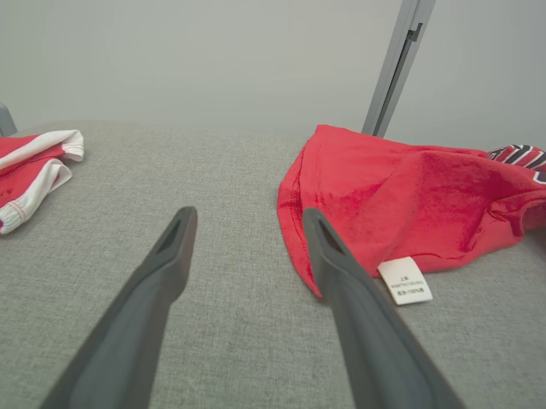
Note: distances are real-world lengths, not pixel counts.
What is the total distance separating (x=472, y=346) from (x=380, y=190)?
0.388ft

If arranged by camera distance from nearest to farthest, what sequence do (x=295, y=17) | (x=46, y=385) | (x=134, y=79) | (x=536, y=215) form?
1. (x=46, y=385)
2. (x=536, y=215)
3. (x=295, y=17)
4. (x=134, y=79)

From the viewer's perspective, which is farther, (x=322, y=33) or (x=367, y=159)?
(x=322, y=33)

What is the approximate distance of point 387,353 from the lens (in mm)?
59

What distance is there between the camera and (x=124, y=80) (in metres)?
0.643

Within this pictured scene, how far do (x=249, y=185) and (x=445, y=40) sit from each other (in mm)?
589

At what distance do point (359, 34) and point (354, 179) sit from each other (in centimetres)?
45.1

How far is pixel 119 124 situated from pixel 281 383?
382 millimetres

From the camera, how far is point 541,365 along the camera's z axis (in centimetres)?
16.2

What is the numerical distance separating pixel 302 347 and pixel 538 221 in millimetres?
226

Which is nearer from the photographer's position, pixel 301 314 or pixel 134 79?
pixel 301 314

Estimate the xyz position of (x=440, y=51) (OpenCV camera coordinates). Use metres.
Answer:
(0.358, -0.328, 0.589)

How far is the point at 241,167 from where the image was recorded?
0.988ft

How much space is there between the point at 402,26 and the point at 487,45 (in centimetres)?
19.2

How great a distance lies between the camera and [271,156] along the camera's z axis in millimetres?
329

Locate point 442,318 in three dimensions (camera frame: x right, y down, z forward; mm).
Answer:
(106, 72, 179)

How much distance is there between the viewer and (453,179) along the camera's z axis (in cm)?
24.0

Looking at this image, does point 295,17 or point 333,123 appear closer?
point 295,17

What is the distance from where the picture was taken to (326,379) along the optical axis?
147 millimetres

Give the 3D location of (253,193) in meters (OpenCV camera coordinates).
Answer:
(-0.018, -0.010, 0.262)

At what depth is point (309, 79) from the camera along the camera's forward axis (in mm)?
623

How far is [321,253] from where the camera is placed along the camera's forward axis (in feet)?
0.274

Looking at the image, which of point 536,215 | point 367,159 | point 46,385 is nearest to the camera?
point 46,385
